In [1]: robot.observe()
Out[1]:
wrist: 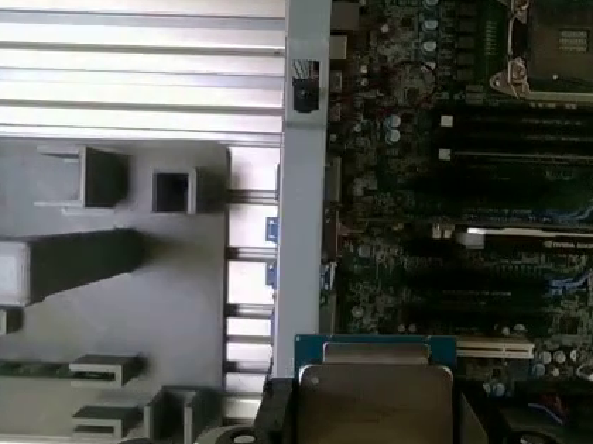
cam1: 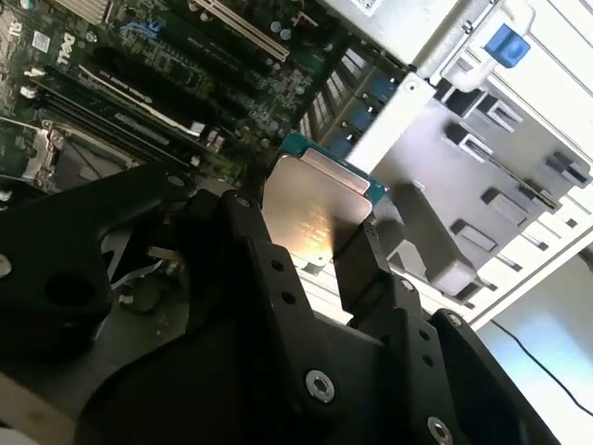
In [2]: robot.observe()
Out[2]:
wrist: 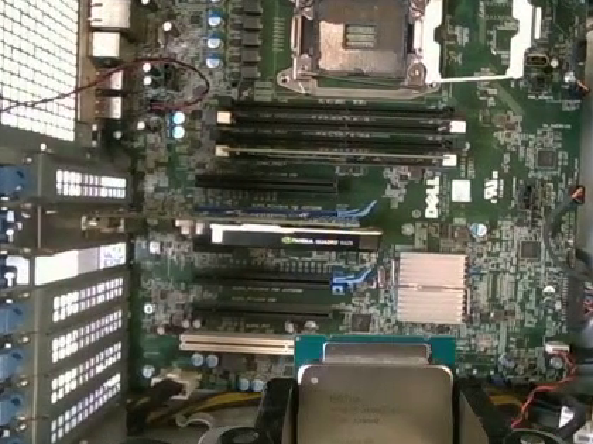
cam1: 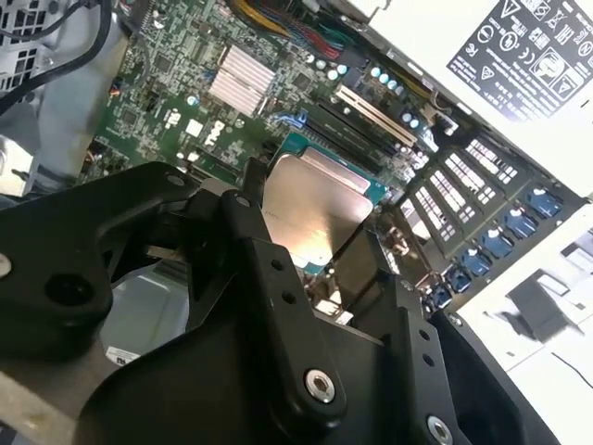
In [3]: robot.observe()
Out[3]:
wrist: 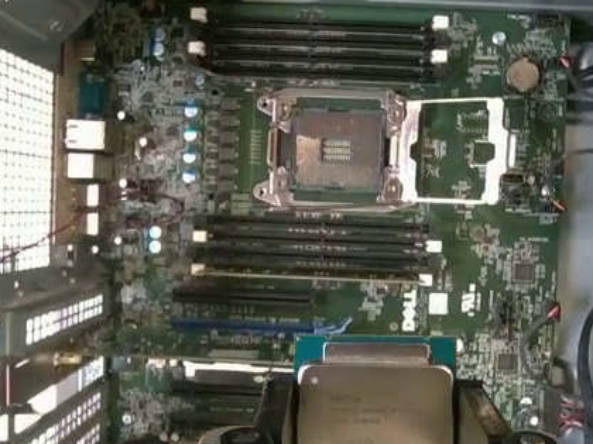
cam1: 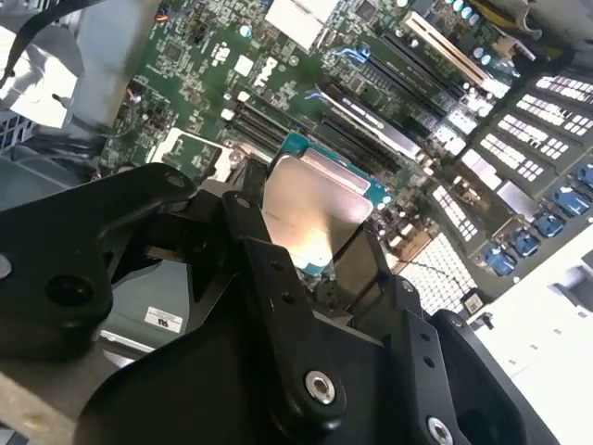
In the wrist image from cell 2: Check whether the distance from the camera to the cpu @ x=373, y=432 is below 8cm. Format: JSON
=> {"estimate": false}
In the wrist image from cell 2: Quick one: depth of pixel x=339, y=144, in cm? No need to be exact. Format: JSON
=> {"estimate_cm": 35}
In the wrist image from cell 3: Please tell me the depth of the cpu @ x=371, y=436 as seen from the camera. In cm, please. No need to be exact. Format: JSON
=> {"estimate_cm": 15}
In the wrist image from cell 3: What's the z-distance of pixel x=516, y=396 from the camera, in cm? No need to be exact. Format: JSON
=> {"estimate_cm": 35}
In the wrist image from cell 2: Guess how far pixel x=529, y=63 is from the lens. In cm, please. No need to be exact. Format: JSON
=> {"estimate_cm": 34}
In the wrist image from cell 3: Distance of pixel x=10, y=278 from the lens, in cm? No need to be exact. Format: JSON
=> {"estimate_cm": 29}
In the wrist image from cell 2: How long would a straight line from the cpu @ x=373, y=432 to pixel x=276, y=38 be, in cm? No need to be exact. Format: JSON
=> {"estimate_cm": 27}
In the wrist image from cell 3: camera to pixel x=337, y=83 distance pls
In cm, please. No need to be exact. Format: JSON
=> {"estimate_cm": 35}
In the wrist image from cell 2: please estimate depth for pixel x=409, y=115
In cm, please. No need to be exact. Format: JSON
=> {"estimate_cm": 35}
